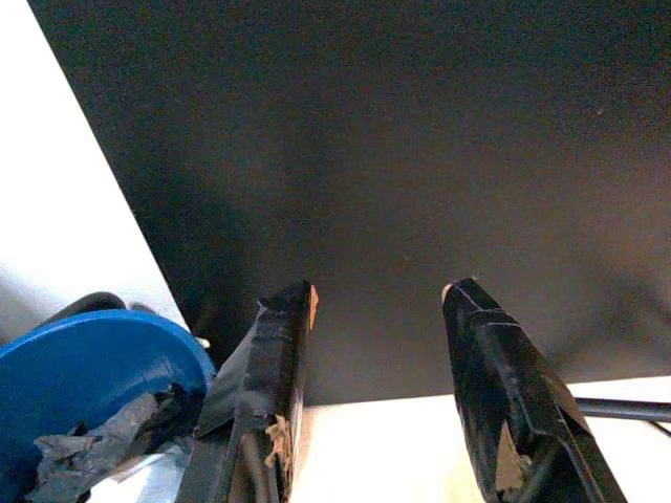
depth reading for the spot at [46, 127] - 47.7 cm
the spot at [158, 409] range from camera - 51.2 cm
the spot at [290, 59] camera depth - 30.3 cm
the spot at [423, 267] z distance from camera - 46.2 cm
